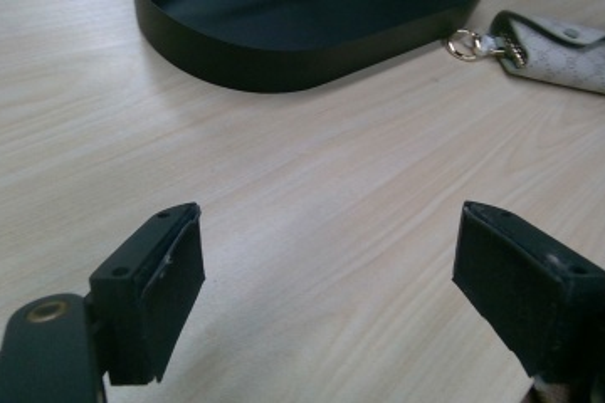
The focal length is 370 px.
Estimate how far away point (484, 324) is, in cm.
16.4
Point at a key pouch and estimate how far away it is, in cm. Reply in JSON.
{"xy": [567, 54], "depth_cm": 26.8}
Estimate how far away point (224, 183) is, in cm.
17.6
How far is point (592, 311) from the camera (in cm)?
6.5
